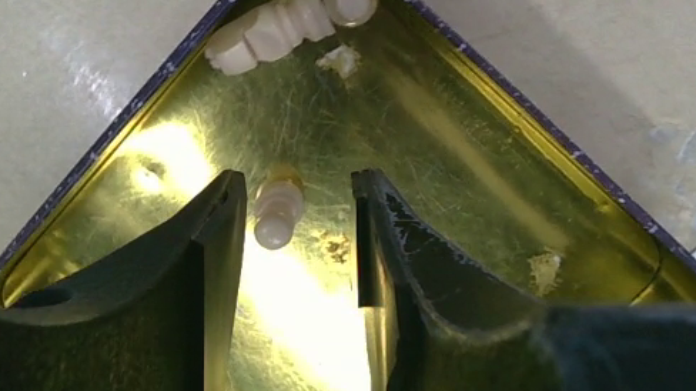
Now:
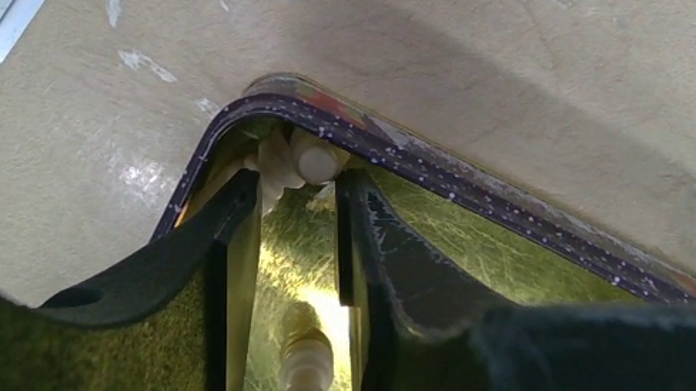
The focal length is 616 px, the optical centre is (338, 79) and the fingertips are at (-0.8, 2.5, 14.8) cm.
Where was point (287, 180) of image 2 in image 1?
[313, 23]
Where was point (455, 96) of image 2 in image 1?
out of view
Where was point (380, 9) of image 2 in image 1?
out of view
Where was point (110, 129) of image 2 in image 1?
out of view
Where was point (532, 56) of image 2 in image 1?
out of view
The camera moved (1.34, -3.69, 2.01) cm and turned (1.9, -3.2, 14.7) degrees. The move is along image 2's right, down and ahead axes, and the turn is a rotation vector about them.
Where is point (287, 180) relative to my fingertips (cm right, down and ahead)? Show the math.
Match in image 1: (313, 23)
Lens distortion: small
With the camera's turn undone = (313, 23) rotated by (-1.9, 3.2, -14.7) degrees = (336, 47)
Shift in y = 47 - 180 = -133 px
Pixels from centre = 47 - 79 = -32 px
Depth = (focal length · move down - pixels from centre · move ahead) / shift = (616 · (-3.69) - (-32) · 2.01) / (-133) = (-2273.04 - (-64.32)) / (-133) = -2208.72 / (-133) = 16.6 cm
Right of the camera = (x - centre x) · depth / focal length = (287 - 338) · 16.6 / 616 = -1.4 cm
Down from the camera = (y - centre y) · depth / focal length = (180 - 79) · 16.6 / 616 = 2.7 cm
Offset = (right, down, depth) - fingertips = (-1.4, 2.7, 16.6) - (-0.8, 2.5, 14.8) = (-0.6, 0.2, 1.8) cm
Between the fingers? maybe
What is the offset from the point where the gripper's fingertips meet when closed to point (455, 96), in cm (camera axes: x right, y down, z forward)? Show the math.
Match in image 1: out of view, so can't triangulate
Estimated depth ≈ 17.8 cm
Right of the camera = (x - centre x) · depth / focal length = (455 - 338) · 17.8 / 616 = 3.4 cm
Down from the camera = (y - centre y) · depth / focal length = (96 - 79) · 17.8 / 616 = 0.5 cm
Offset = (right, down, depth) - fingertips = (3.4, 0.5, 17.8) - (-0.8, 2.5, 14.8) = (4.2, -2.0, 3.0) cm
Between the fingers? no
